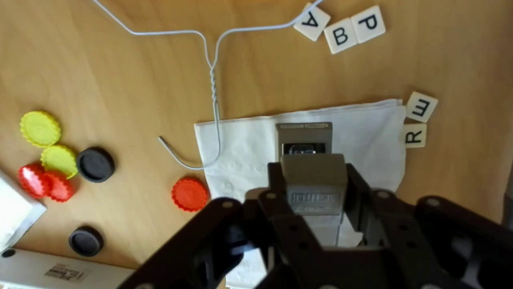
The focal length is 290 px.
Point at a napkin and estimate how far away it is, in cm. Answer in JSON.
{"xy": [240, 156], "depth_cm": 24.4}
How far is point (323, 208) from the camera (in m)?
0.148
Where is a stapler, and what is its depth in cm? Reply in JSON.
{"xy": [304, 132], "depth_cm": 18.0}
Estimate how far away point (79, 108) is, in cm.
25.2
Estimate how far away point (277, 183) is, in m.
0.141
